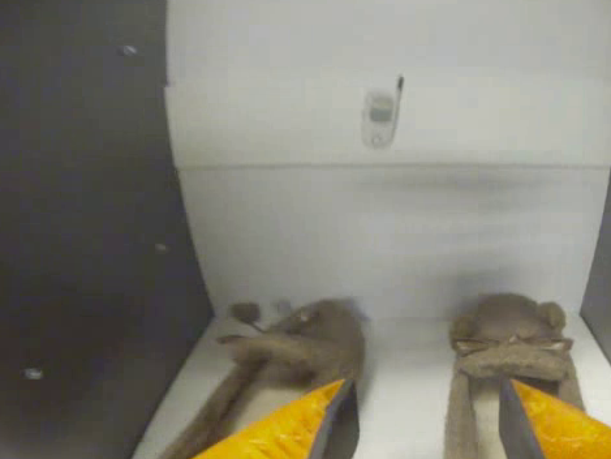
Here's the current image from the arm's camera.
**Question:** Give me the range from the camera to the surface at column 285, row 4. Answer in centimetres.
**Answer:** The depth is 26.5 cm.

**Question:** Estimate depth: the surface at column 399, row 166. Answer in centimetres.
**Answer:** Somewhere near 29.5 cm.

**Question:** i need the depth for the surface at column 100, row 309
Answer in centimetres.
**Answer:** About 24.6 cm from the camera.

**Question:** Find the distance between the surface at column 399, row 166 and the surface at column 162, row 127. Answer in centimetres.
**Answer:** 18.7 cm or so.

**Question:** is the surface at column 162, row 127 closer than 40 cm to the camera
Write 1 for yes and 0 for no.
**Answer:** 1

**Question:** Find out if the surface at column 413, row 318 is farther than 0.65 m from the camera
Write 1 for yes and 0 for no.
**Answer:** 0

